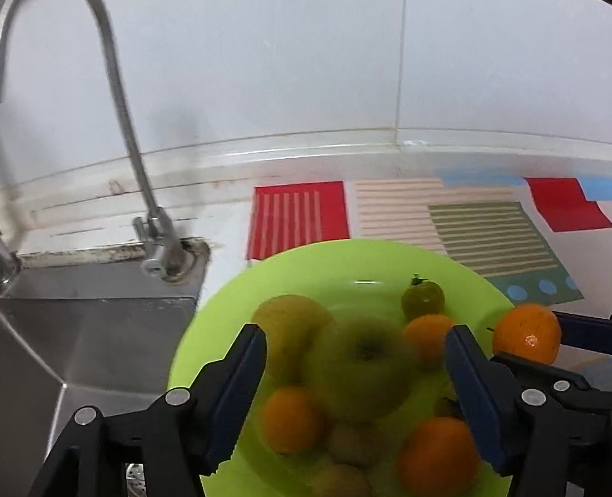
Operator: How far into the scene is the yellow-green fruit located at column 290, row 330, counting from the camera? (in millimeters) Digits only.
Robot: 169
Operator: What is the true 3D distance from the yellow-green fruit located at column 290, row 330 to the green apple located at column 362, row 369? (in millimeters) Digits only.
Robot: 45
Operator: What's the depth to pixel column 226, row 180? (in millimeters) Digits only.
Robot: 338
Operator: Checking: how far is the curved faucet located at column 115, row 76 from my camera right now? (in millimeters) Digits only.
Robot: 185
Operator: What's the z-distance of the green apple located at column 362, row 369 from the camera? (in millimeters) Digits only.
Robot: 139
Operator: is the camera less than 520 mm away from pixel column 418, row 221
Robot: yep
